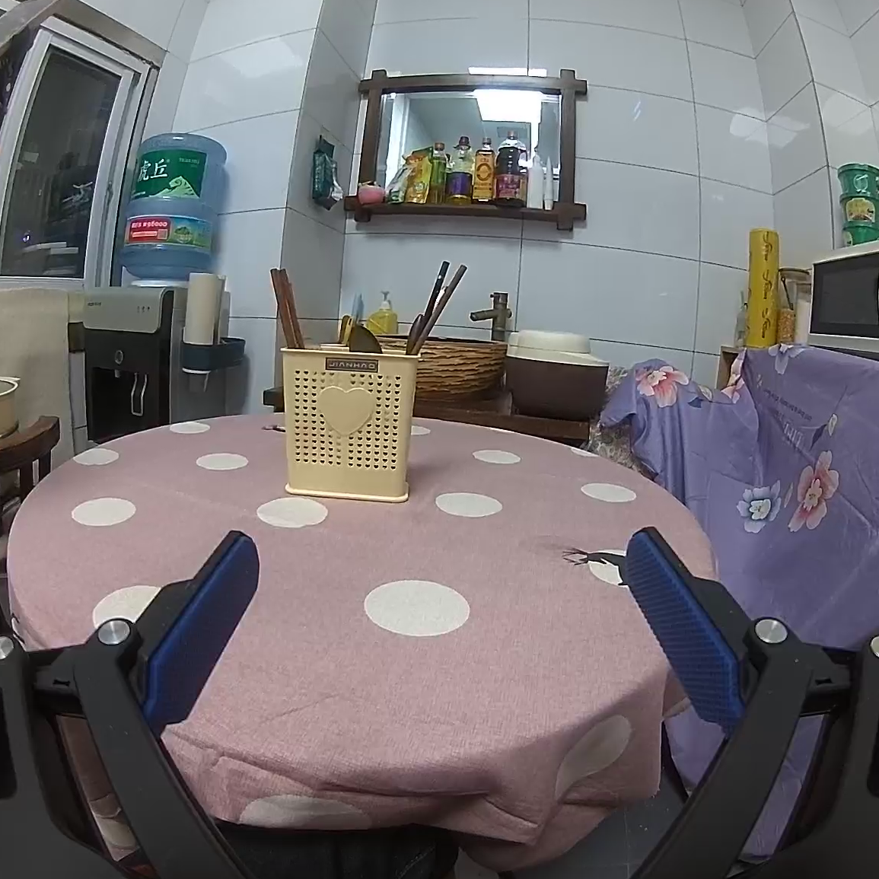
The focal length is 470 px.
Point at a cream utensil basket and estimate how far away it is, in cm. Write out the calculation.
Position in the image: (349, 406)
Opposite edges: (284, 417), (410, 427)
Size in pixels = sqrt((410 - 284)**2 + (427 - 417)**2) = 126 px
True size ~ 13.2 cm
Depth = focal length * true size / size in pixels = 470 * 13.2 / 126 = 49.2 cm
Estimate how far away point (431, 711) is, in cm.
20.0
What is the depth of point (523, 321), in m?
1.450
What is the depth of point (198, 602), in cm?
7.5
